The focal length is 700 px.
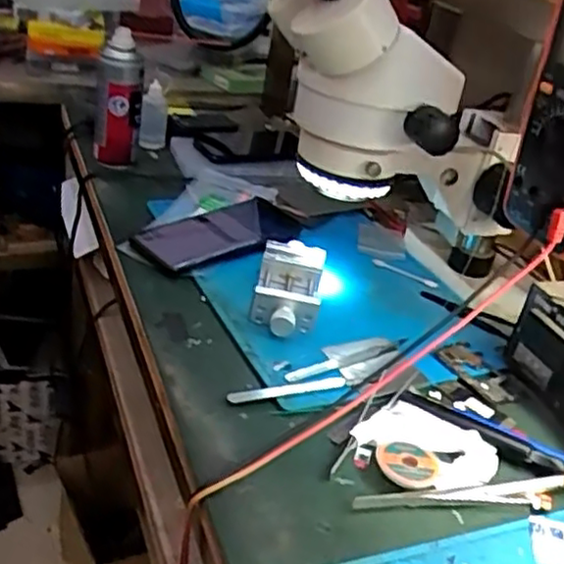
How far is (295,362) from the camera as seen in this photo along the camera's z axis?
1.827 feet

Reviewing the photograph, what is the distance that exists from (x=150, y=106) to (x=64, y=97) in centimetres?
16.4

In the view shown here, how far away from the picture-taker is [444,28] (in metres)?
0.708

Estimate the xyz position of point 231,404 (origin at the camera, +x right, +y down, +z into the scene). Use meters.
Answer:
(-0.036, 0.089, 0.507)

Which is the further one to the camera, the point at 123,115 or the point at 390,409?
the point at 123,115

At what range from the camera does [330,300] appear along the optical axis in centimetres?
65.4

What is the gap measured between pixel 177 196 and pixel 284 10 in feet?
0.943

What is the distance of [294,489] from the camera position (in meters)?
0.450

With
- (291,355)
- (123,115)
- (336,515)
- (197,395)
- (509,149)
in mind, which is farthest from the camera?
(123,115)

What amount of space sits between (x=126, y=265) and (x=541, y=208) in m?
0.366

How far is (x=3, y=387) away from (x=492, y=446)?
998 mm

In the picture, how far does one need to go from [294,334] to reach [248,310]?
0.052 meters

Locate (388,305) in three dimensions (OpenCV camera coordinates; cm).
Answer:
(10.2, 2.2, 66.7)

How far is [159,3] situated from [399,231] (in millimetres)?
637

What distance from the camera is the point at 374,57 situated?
0.510 meters

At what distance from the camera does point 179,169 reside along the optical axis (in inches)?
33.56

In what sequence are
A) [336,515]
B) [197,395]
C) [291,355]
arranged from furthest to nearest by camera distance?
[291,355]
[197,395]
[336,515]

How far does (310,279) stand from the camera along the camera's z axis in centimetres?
63.8

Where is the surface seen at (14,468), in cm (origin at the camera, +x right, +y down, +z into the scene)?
(-52.0, 36.2, 135.4)

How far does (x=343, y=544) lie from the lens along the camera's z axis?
16.39 inches

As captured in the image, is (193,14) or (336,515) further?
(193,14)

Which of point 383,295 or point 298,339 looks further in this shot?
point 383,295

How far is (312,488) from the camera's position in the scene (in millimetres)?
454
